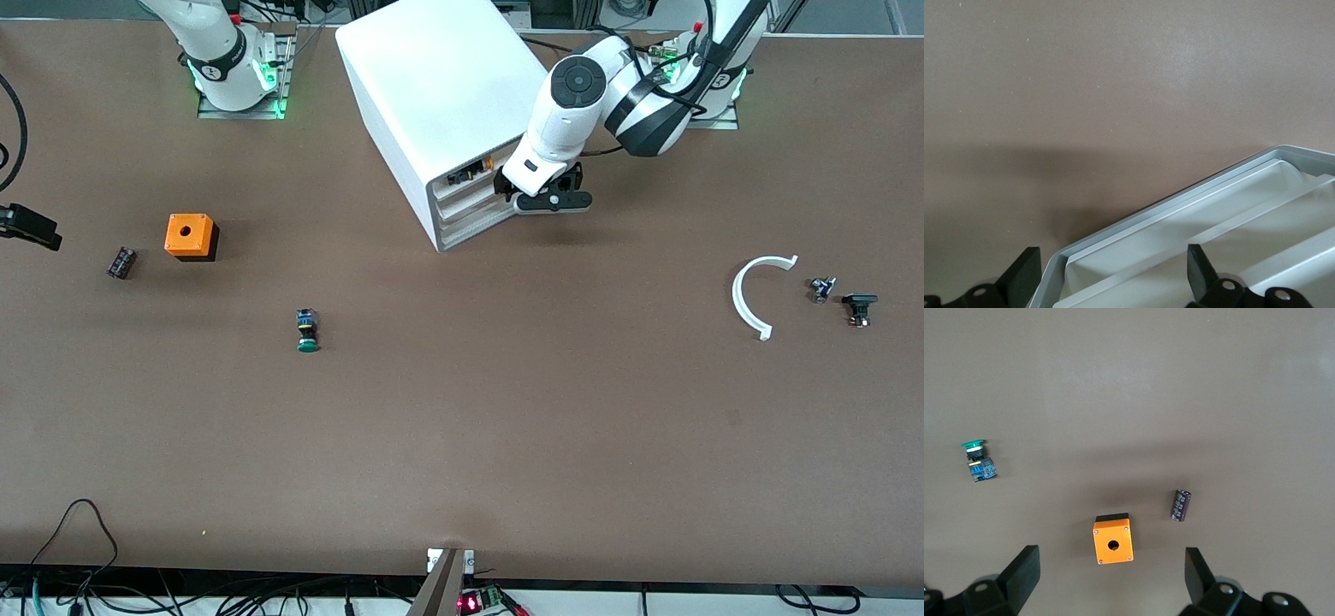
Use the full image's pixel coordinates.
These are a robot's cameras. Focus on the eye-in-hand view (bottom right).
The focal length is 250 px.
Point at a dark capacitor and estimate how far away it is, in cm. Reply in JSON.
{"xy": [1181, 504], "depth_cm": 51.7}
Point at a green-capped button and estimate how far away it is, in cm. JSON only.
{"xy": [976, 460], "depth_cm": 47.9}
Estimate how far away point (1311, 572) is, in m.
0.596
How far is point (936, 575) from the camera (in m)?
0.559
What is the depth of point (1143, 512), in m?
0.545
